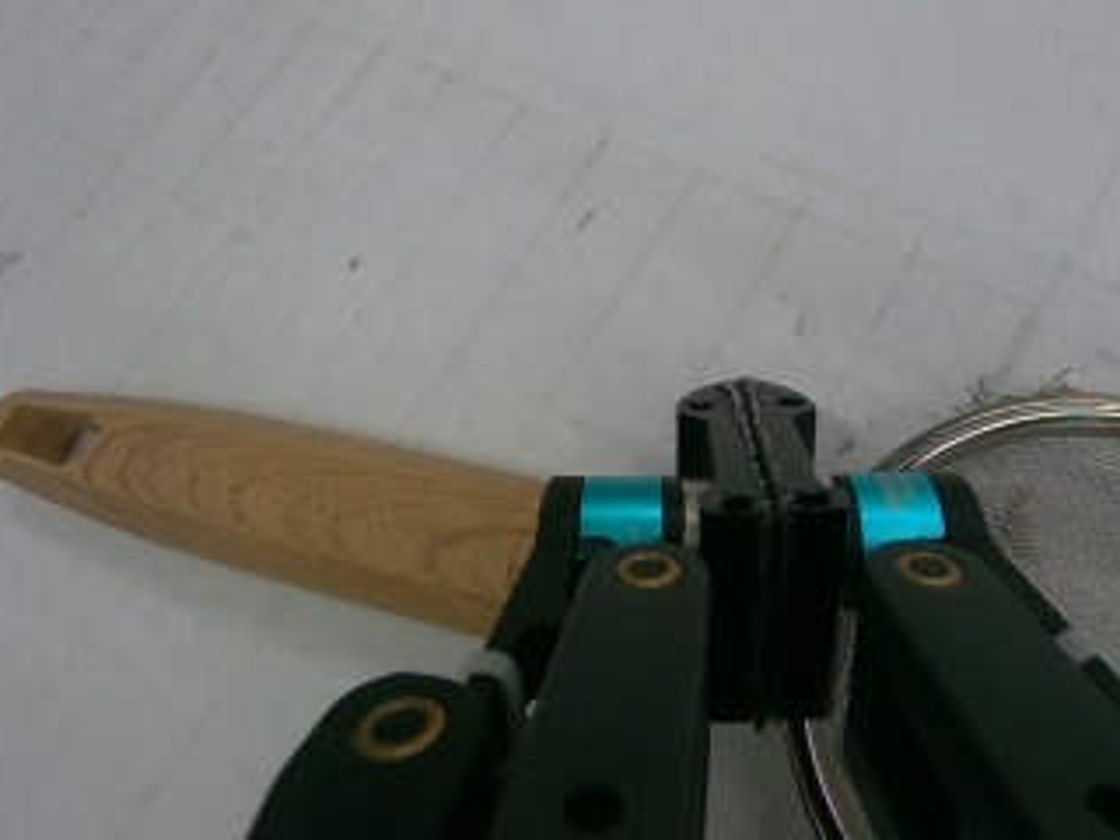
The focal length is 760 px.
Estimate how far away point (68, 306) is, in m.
0.150
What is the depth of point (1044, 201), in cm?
11.6
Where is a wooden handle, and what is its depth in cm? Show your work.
Position in the image: (386, 526)
Opposite edges: (236, 564), (271, 421)
Size in the image = √((271 − 236)² + (564 − 421)²) = 147 px
Physical size ≈ 2.3 cm
Depth = focal length × physical size ÷ size in the image = 760 × 2.3 ÷ 147 = 11.9 cm
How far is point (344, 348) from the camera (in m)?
0.133
